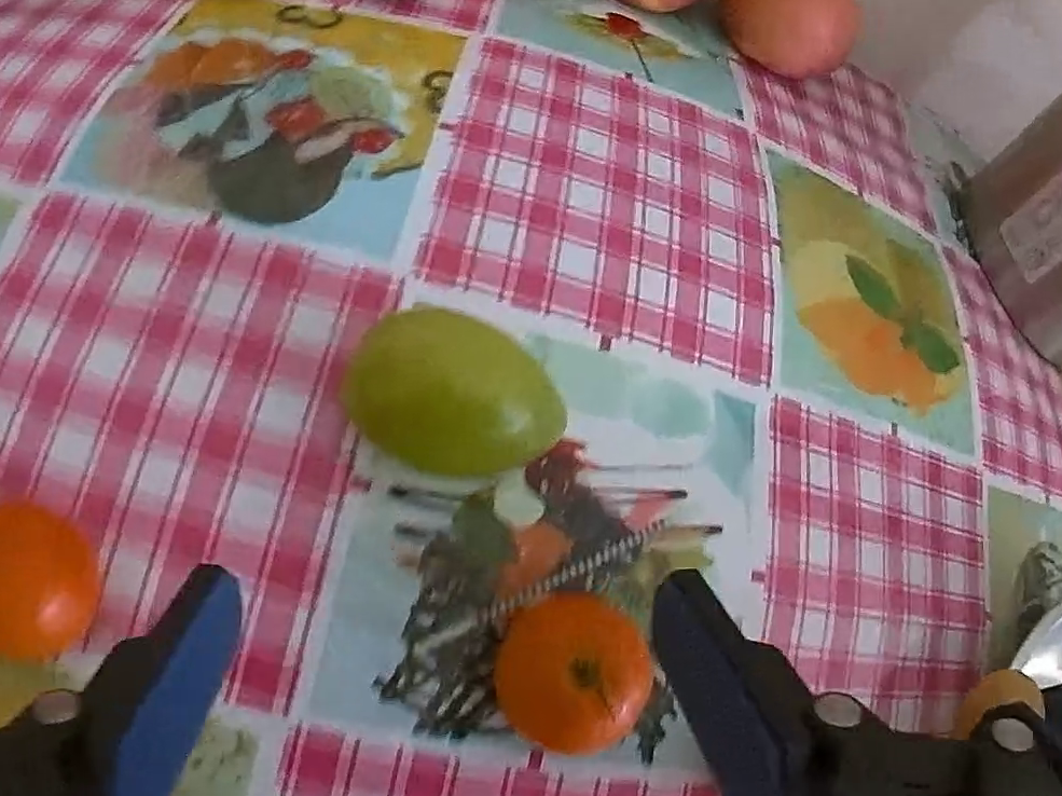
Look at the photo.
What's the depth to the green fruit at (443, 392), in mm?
144 millimeters.
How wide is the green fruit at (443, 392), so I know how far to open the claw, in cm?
5.0 centimeters.
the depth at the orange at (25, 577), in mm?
115 millimeters.
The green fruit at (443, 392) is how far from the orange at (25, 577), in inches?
3.9 inches.
